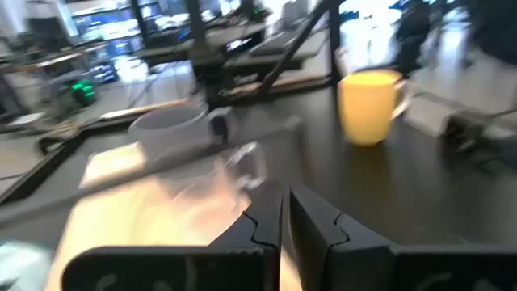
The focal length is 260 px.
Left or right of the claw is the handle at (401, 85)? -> Right.
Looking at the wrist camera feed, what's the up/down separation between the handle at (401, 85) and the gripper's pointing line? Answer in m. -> Up: 0.006 m.
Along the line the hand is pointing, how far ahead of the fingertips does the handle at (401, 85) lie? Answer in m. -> 0.349 m.
